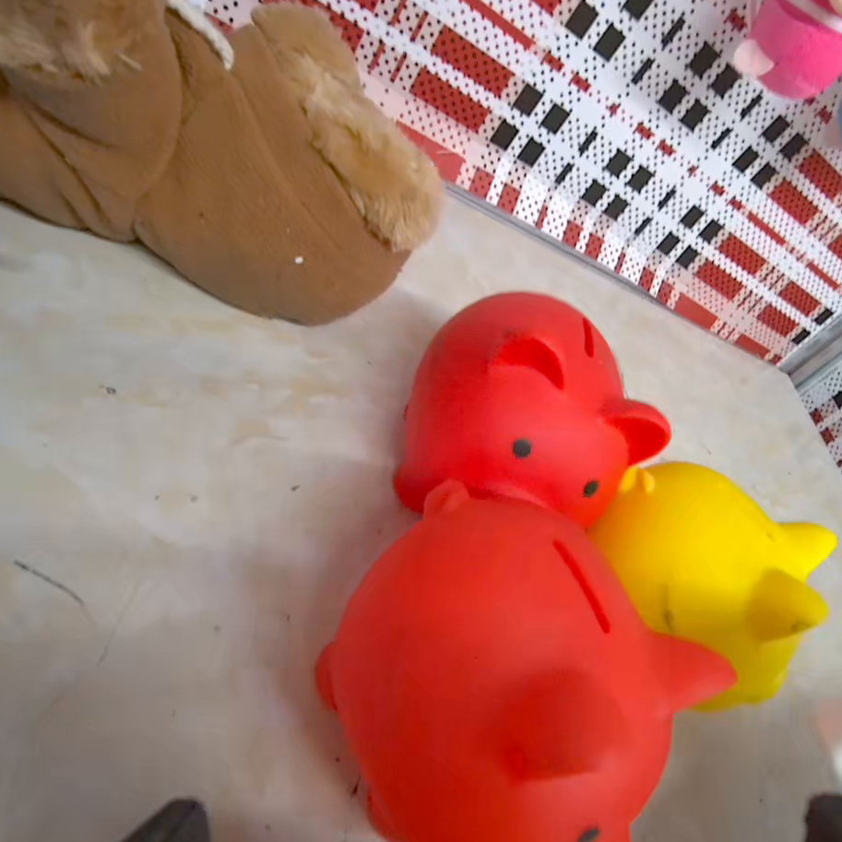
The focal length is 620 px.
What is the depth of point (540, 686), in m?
0.17
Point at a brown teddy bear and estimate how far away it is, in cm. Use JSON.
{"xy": [72, 98], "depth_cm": 19.1}
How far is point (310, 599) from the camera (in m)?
0.25
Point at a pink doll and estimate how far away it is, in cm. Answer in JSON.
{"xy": [822, 5], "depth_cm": 39.7}
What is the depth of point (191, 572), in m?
0.23
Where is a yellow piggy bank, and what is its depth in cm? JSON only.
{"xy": [711, 566], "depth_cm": 28.5}
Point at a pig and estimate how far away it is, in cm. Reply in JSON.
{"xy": [503, 685], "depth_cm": 16.9}
